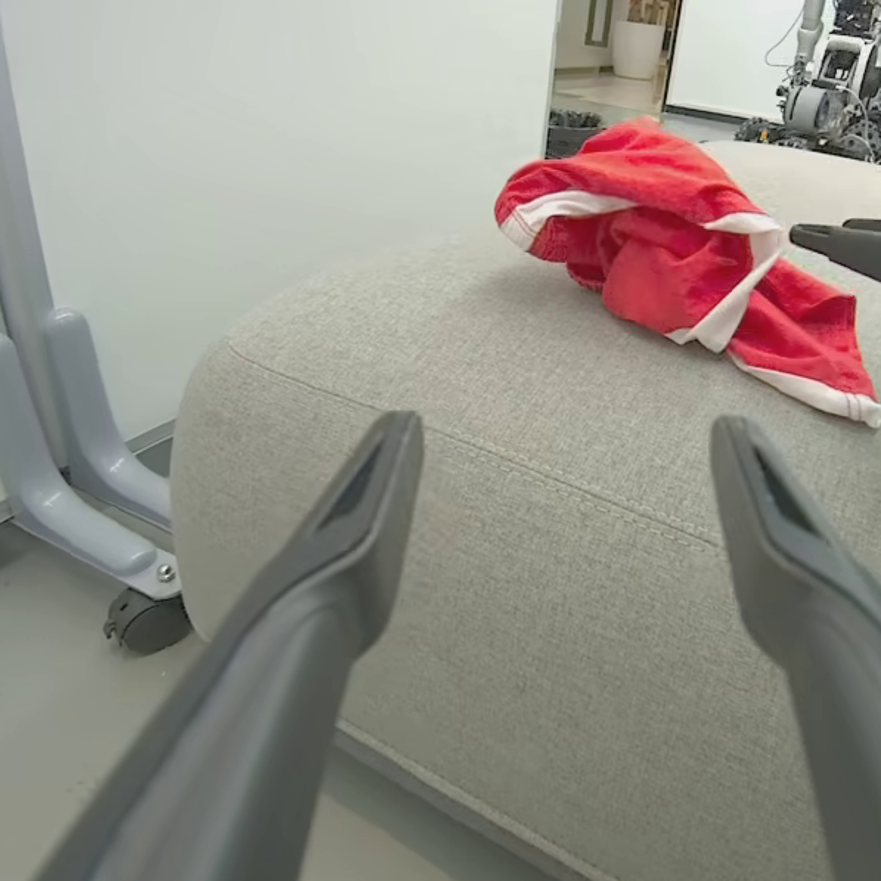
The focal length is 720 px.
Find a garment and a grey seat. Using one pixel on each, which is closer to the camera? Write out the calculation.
Garment: pixel (632, 213), depth ~ 39.0 cm
Grey seat: pixel (565, 700), depth ~ 35.3 cm
Compare the depths: 35.3 < 39.0
Answer: grey seat
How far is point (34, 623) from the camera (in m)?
0.648
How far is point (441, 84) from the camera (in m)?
1.029
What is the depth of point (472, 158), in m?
1.163
